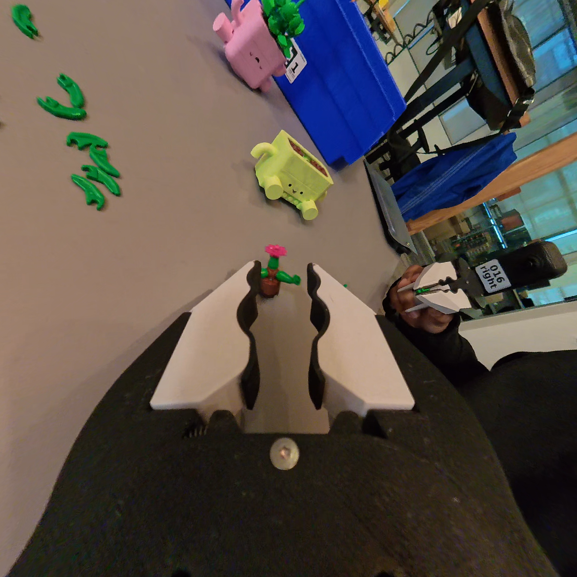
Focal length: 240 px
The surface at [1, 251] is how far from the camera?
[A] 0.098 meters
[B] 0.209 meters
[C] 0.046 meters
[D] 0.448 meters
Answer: [A]
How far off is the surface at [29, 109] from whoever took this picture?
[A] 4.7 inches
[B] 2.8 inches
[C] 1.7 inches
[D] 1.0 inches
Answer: [A]
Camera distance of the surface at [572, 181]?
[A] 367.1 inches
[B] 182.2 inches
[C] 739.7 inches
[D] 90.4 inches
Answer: [B]
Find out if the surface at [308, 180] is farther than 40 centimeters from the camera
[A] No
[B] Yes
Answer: [A]
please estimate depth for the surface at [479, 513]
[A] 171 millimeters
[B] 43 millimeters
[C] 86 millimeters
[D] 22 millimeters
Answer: [B]
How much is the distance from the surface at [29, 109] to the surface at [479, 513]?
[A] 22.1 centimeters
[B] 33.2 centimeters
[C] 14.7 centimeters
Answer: [A]
